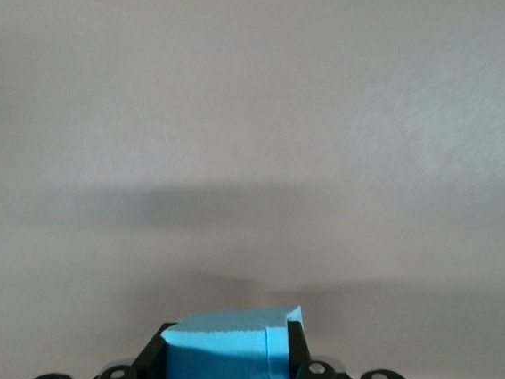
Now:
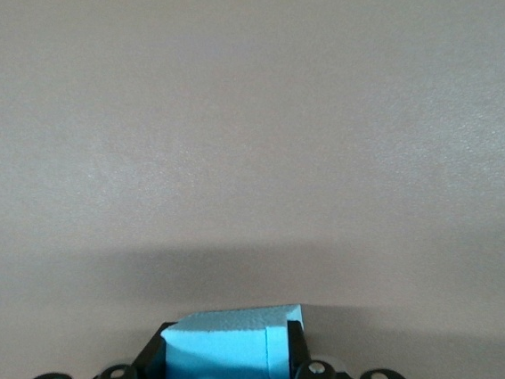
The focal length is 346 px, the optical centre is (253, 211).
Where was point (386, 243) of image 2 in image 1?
hidden
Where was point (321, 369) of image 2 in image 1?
on the gripper
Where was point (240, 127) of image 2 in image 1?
[190, 286]
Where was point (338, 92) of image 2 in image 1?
[260, 274]
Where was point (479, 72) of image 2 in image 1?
[352, 277]
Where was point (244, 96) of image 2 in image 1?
[194, 265]
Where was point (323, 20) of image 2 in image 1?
[252, 221]
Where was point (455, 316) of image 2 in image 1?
out of view
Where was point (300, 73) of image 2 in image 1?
[234, 256]
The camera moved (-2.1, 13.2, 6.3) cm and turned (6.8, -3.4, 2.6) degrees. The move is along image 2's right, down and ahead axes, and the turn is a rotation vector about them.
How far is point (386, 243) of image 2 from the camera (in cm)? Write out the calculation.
In image 1: hidden, so can't triangulate
Depth by eye ~ 16.8 cm
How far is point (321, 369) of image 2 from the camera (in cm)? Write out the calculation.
In image 1: it moves with the camera, so can't triangulate
Depth by eye ~ 11.3 cm
